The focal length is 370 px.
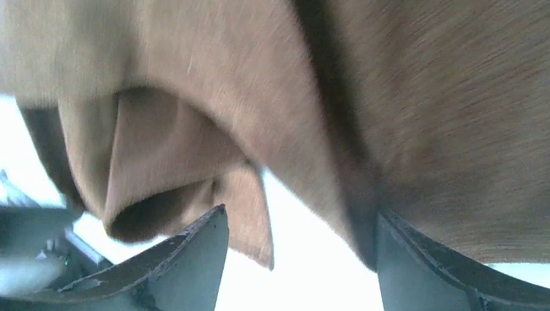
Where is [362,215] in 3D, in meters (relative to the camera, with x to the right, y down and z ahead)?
(0.035, 0.024, 0.143)

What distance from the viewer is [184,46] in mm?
167

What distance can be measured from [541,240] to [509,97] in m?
0.046

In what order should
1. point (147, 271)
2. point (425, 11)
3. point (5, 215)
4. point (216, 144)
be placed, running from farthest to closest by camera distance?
point (5, 215)
point (216, 144)
point (425, 11)
point (147, 271)

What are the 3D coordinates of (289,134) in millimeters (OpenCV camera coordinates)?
(6, -8, 146)

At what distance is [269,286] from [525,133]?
0.171 metres

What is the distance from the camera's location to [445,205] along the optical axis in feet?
0.405

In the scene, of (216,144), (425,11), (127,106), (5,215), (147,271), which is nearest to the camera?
(147,271)

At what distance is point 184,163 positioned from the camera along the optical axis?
0.615 feet

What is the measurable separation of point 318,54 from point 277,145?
1.64 inches

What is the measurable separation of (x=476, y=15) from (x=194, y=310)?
115 mm

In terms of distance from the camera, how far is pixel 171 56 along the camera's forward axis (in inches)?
6.92

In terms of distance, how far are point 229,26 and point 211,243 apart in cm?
8.3

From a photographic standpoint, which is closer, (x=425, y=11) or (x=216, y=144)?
(x=425, y=11)

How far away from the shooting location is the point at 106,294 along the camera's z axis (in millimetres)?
66

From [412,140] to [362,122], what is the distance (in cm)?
1.9

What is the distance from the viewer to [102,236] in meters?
0.414

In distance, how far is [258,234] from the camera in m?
0.207

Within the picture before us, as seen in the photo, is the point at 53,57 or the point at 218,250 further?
the point at 53,57

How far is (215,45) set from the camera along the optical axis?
0.506ft

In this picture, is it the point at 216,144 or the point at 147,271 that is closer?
the point at 147,271

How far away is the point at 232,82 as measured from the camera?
0.156 m

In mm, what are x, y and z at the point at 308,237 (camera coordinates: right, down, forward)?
(17, 41, 183)
